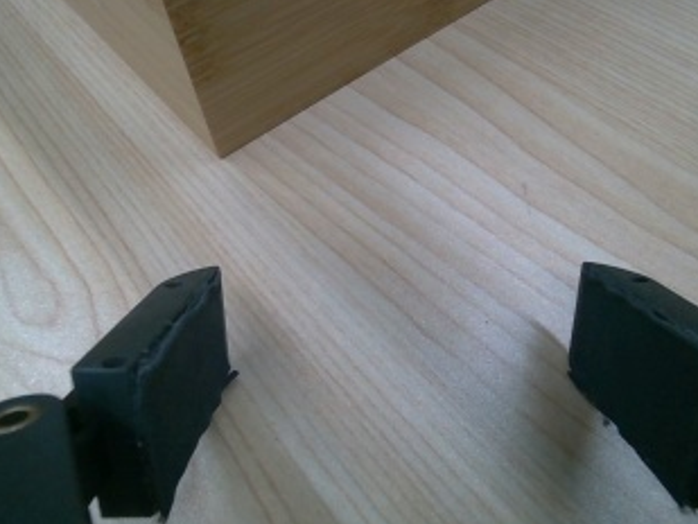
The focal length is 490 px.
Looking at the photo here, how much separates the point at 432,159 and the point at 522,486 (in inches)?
3.16

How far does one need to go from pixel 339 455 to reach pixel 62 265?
3.06 inches

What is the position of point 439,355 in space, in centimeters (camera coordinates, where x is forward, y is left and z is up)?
(10.3, -1.9, -2.0)

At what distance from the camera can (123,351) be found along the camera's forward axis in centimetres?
6.3

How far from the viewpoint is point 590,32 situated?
155mm

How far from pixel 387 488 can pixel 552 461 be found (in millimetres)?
32

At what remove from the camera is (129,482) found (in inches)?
2.44

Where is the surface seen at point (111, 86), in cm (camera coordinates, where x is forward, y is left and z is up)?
(14.5, 7.0, 5.2)

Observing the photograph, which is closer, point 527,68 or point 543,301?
point 543,301

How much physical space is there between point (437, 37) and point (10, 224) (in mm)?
132

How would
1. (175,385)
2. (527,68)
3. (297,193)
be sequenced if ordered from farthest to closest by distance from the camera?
(527,68), (297,193), (175,385)

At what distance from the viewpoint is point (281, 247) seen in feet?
0.384

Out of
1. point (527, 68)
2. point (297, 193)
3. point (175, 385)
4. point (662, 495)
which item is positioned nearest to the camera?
point (175, 385)

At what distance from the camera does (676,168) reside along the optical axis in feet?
0.417

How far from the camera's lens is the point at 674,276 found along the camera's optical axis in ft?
0.365

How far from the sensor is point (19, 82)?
0.481 feet

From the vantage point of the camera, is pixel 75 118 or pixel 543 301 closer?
pixel 543 301

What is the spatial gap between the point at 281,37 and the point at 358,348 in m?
0.075

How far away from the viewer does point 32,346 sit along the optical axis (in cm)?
10.6

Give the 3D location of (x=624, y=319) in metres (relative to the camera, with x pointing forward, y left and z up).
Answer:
(0.075, -0.043, -0.009)

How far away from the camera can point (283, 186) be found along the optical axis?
0.126m

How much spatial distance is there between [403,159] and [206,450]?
0.275 feet

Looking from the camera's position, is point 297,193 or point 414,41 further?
point 414,41
